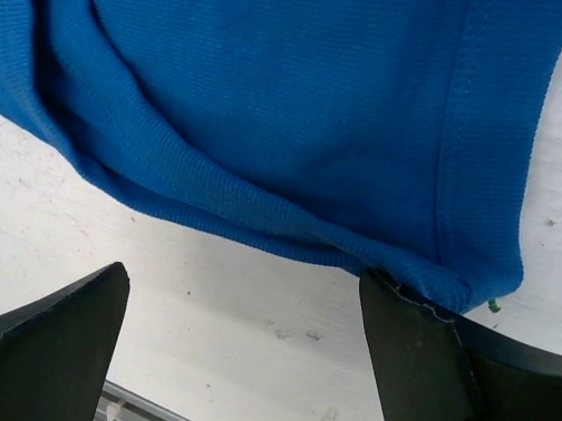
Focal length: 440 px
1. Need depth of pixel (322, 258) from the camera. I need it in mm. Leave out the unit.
157
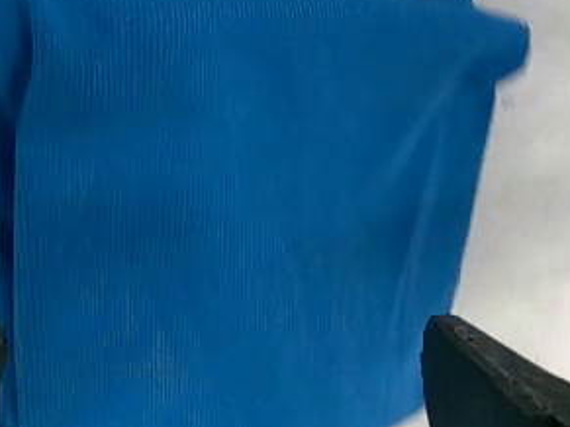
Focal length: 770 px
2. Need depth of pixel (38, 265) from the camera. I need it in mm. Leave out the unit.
187
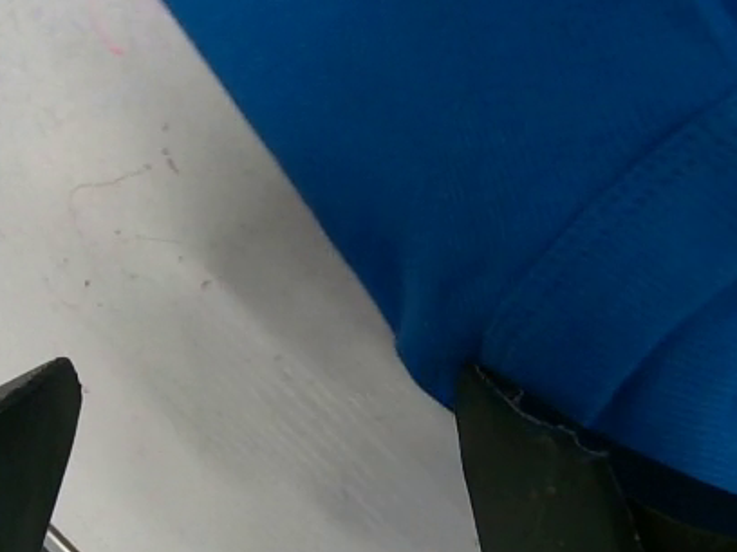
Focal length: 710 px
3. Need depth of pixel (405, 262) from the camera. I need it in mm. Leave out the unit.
157
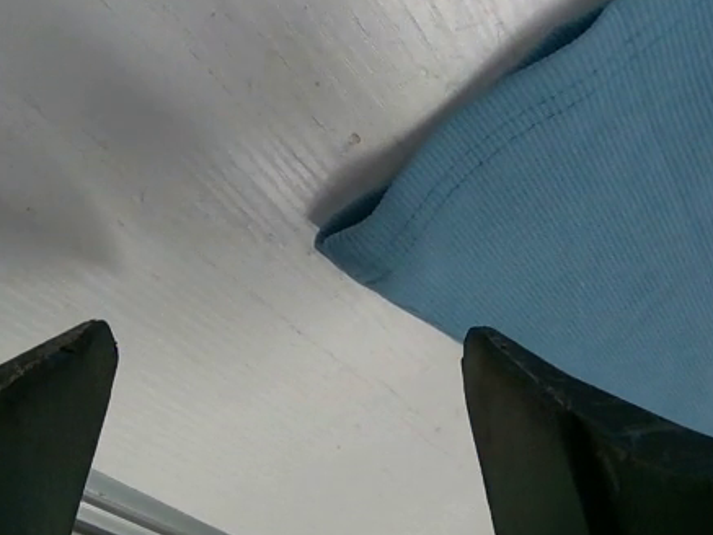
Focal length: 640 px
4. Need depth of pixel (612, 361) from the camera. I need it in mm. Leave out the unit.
229
